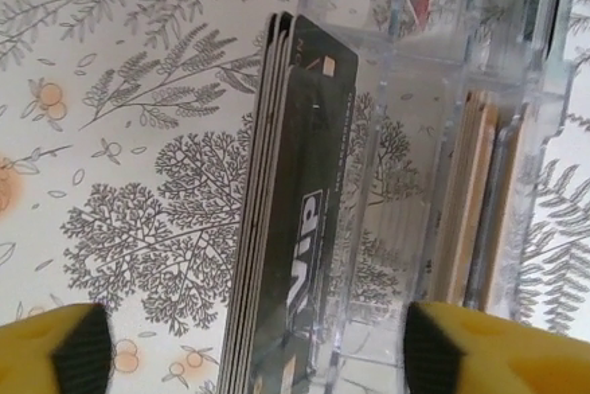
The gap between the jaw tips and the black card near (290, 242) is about 24 mm.
